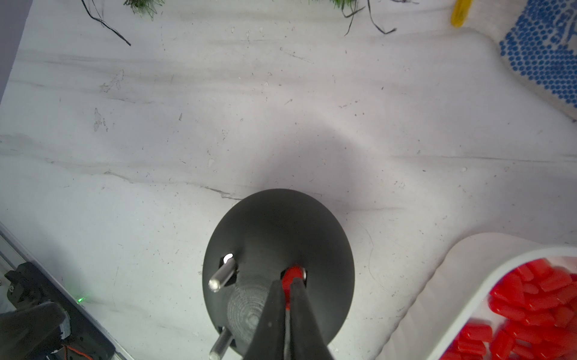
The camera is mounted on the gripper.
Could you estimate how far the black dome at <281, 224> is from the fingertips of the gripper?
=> 3.9cm
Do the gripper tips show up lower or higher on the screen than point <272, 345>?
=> higher
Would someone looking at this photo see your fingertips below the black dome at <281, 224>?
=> yes
